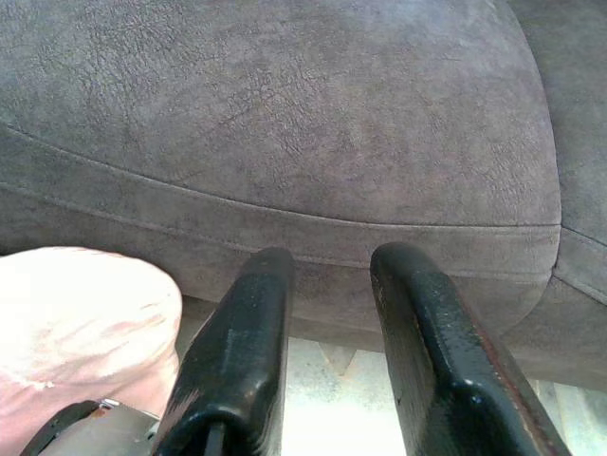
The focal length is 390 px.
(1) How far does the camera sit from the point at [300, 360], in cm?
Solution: 58.8 centimetres
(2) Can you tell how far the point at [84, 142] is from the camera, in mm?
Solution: 228 millimetres
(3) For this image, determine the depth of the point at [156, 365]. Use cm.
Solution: 32.0 centimetres
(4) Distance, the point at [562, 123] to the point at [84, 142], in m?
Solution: 0.374 metres
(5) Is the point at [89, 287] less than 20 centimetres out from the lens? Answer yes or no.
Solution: no
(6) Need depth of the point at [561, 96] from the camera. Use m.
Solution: 0.346 metres
